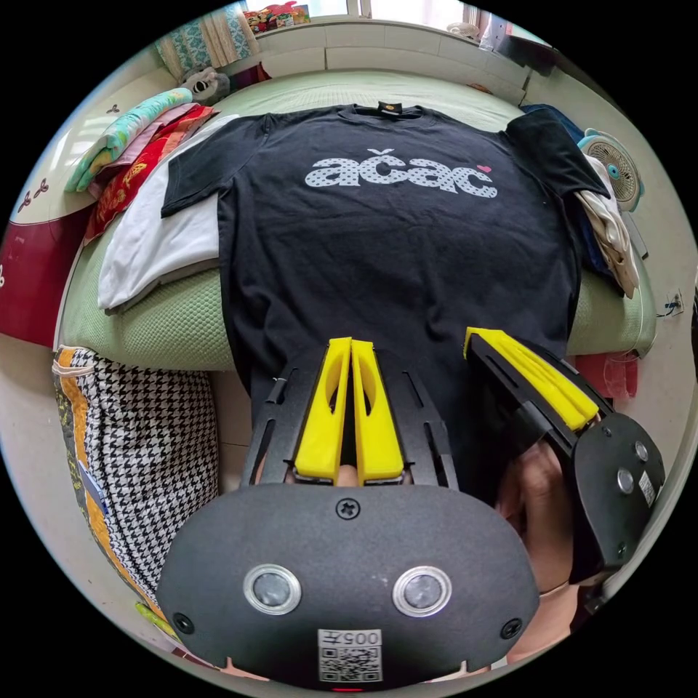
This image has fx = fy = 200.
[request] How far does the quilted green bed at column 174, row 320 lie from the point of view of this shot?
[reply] 0.222 metres
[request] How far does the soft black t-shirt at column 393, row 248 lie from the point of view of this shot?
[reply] 0.212 metres
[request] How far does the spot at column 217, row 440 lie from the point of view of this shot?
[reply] 0.604 metres
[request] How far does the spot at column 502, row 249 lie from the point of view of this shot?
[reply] 0.208 metres
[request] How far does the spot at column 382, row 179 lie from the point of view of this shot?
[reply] 0.227 metres
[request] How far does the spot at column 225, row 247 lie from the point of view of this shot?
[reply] 0.206 metres
